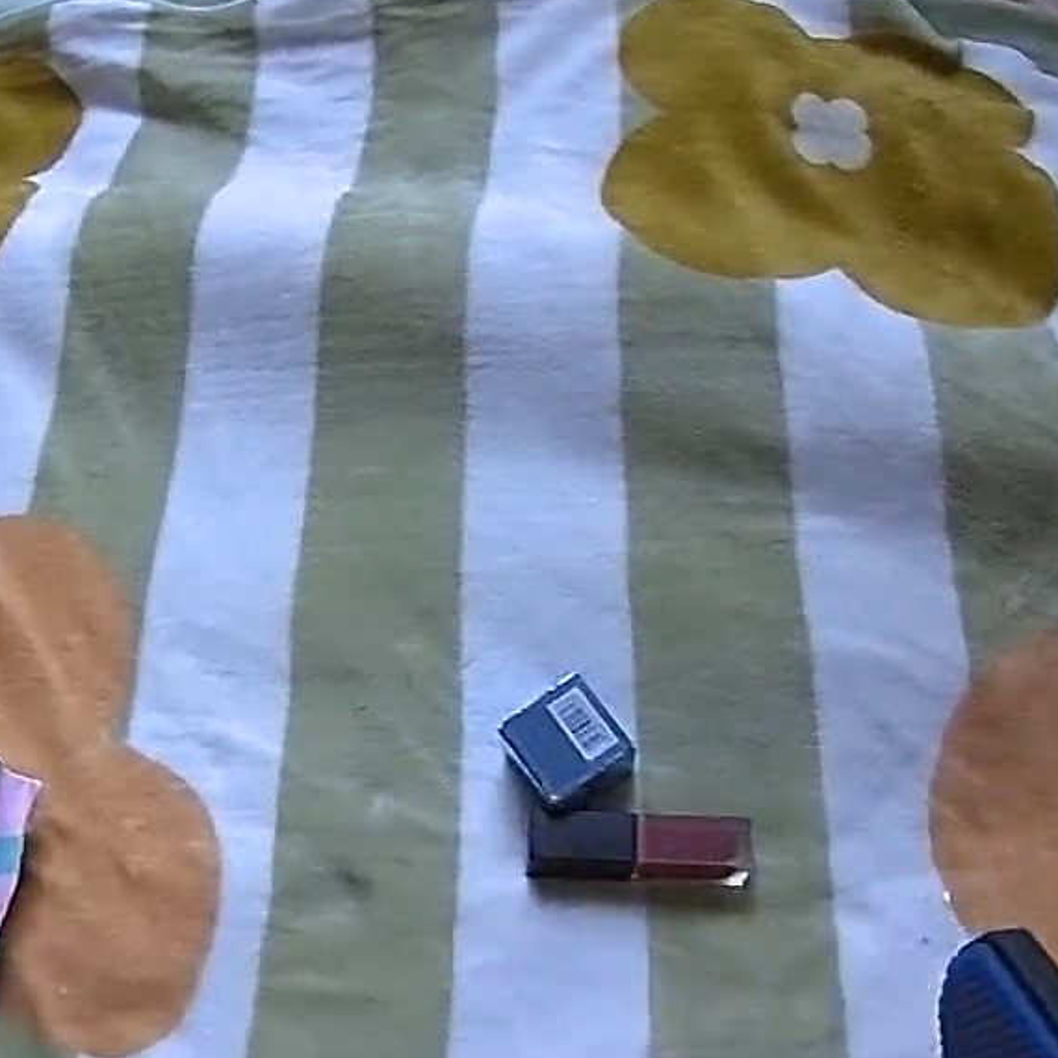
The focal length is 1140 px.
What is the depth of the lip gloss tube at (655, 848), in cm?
42.2
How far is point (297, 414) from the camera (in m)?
0.520
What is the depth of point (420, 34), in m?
0.620
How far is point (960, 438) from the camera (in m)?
0.449
